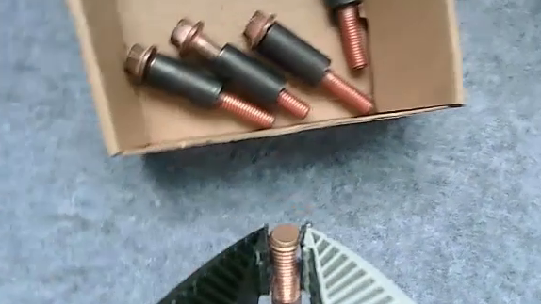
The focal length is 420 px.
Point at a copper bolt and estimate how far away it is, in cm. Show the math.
Pixel: (348, 15)
Opposite edges: (346, 6), (357, 70)
Apparent size = sqrt((357 - 346)**2 + (70 - 6)**2) = 65 px
Physical size ~ 3.2 cm
Distance from the camera = focal length * physical size / apparent size = 420 * 3.2 / 65 = 20.7 cm
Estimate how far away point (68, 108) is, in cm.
21.5
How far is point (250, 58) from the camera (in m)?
0.21
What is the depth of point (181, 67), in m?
0.20
